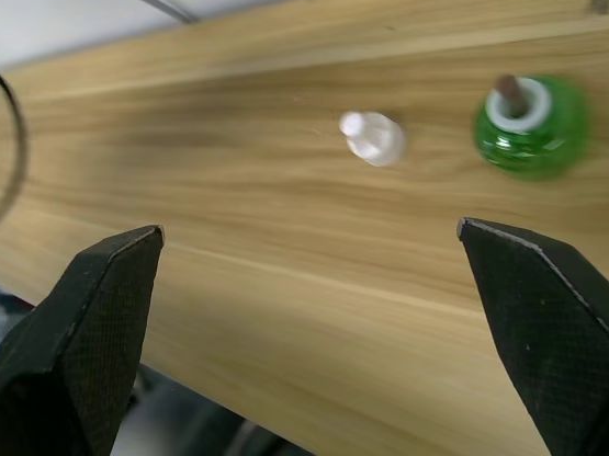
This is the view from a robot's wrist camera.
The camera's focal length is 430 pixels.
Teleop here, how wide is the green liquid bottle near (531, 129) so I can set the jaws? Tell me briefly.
Around 0.048 m, I'd say.
